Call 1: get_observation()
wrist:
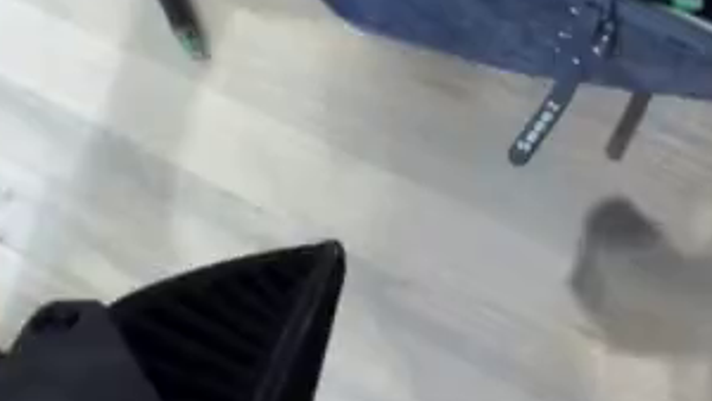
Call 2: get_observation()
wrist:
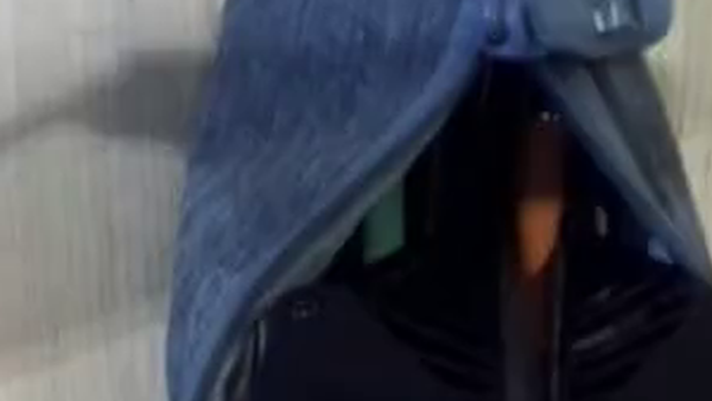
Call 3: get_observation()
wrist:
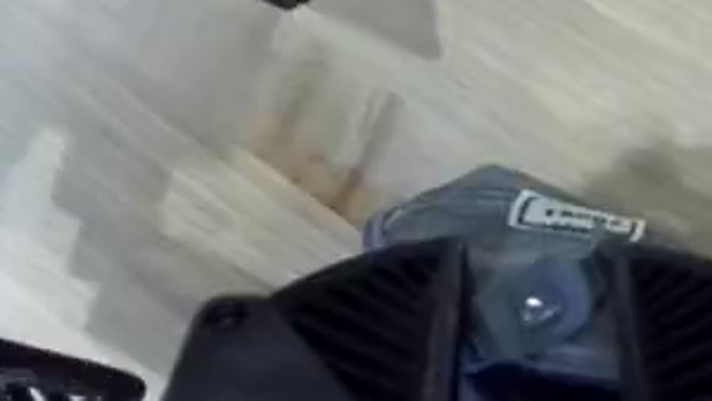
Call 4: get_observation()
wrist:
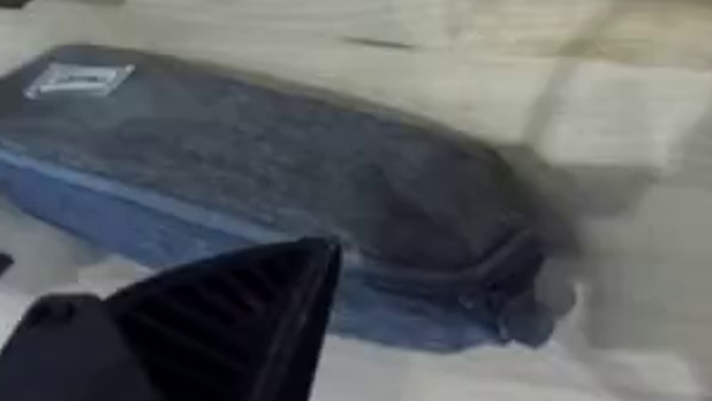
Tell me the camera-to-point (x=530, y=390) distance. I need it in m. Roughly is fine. 0.36 meters
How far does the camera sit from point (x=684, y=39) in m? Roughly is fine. 0.32 meters
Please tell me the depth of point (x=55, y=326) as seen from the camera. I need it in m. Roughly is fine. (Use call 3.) 0.34 meters
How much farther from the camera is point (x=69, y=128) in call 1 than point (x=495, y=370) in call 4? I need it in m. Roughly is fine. 0.16 meters
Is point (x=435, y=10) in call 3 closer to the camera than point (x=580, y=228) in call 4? Yes
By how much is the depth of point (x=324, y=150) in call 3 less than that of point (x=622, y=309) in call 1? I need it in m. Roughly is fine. 0.06 meters
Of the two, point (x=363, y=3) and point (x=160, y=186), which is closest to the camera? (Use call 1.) Point (x=363, y=3)
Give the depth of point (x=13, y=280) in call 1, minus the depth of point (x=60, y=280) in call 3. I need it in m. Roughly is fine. 0.21 meters
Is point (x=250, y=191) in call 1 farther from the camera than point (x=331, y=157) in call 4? Yes
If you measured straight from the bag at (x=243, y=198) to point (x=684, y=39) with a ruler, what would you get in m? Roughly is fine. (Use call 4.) 0.18 meters
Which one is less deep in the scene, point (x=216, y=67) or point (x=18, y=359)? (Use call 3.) Point (x=18, y=359)
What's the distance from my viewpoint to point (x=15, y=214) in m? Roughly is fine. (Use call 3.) 0.35 meters
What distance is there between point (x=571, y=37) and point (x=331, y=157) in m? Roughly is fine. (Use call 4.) 0.11 meters
